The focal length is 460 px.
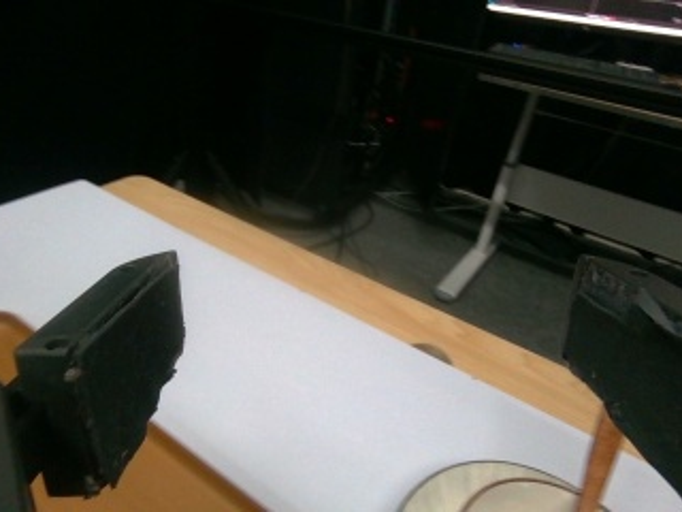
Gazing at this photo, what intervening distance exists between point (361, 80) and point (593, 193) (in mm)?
1037

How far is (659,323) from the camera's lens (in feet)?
0.235

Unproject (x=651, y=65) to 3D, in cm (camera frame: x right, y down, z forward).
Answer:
(108.4, -66.9, 165.0)

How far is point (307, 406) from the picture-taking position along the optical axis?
387mm

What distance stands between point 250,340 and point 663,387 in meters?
0.400

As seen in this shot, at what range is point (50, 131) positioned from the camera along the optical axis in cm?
114.8

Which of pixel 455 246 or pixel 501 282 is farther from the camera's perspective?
pixel 455 246

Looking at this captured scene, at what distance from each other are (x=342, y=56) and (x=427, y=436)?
4.315 ft

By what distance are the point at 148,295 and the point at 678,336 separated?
83 mm

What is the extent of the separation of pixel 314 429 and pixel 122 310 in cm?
32.4

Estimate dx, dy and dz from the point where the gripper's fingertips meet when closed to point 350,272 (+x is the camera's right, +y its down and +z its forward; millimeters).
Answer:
(7, 12, 483)

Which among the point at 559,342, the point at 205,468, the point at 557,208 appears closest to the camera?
the point at 205,468

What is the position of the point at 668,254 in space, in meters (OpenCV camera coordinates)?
(1.066, -0.004, 1.539)

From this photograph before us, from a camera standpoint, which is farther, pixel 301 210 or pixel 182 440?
pixel 301 210

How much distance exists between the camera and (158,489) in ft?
1.011

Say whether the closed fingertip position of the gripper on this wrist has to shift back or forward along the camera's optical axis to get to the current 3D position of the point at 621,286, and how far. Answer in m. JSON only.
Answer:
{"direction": "back", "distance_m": 0.032}

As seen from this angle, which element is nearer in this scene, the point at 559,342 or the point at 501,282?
the point at 559,342

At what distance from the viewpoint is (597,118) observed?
66.04 inches

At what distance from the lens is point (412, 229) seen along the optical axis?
203.4cm

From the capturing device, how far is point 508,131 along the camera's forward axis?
6.493 feet

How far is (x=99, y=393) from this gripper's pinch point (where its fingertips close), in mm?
63

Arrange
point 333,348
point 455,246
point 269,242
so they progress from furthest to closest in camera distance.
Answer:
point 455,246 → point 269,242 → point 333,348

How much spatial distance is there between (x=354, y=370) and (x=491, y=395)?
0.413ft

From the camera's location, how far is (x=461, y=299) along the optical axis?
1668 mm

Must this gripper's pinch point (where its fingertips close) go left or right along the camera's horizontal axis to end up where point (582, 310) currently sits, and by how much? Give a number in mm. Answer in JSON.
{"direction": "right", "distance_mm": 42}

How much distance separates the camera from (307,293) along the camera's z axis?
1.805 ft

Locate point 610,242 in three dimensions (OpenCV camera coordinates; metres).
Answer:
(1.219, -0.063, 2.130)
